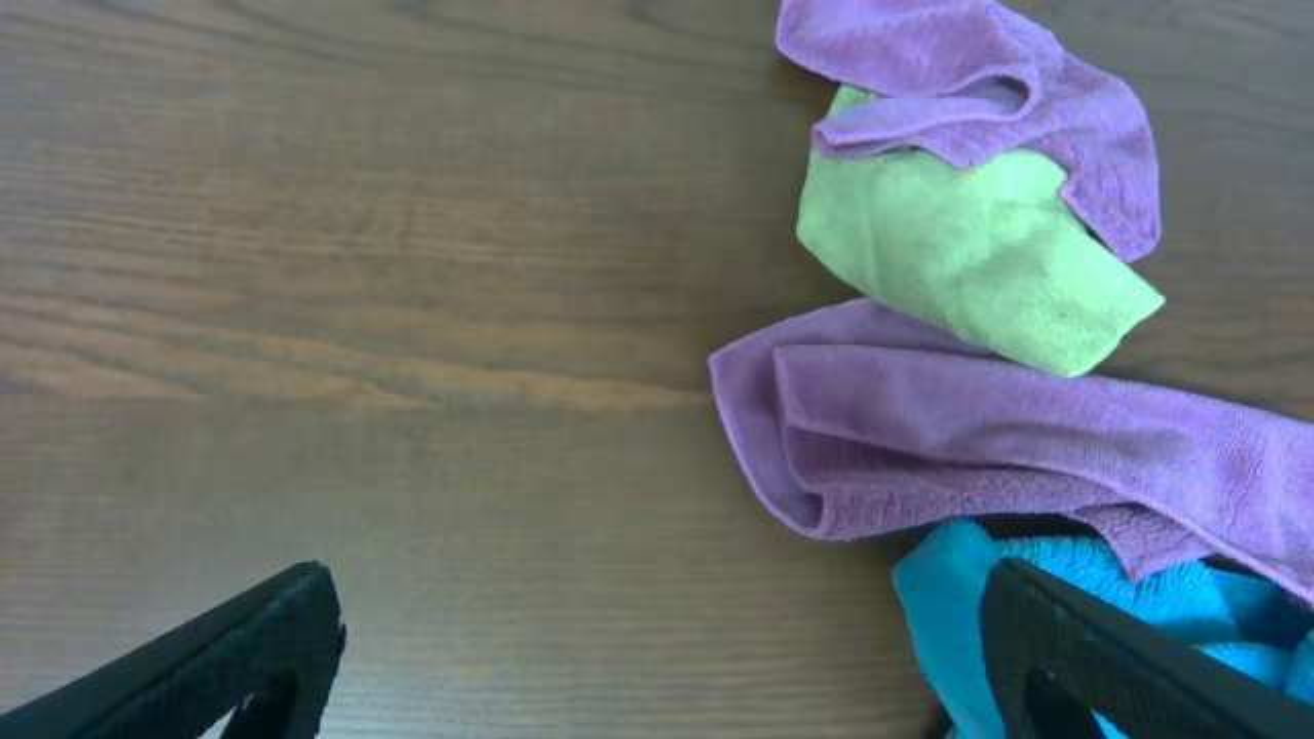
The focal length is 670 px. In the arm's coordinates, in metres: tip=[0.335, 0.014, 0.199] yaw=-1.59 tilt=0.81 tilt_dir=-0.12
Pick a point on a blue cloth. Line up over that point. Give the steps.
Blue cloth: pixel (1220, 608)
Going straight down, the gripper lands at: (603, 623)
Offset right in the picture ≈ 0.268 m
Offset up in the picture ≈ 0.007 m
Picture right, in the arm's axes = (cos(yaw), sin(yaw)) = (cos(-1.59), sin(-1.59)) = (-0.019, -1.000)
Picture up, in the arm's axes = (-sin(yaw), cos(yaw)) = (1.000, -0.019)
Move = offset right · picture right + offset up · picture up = 0.268 · (-0.019, -1.000) + 0.007 · (1.000, -0.019) = (0.002, -0.268) m
Target = tip + move = (0.335, 0.014) + (0.002, -0.268) = (0.337, -0.254) m
Distance to move = √(0.002² + (-0.268)²) = 0.268 m
Lined up before the move (within 0.02 m)? 0.268 ≥ 0.02, so no
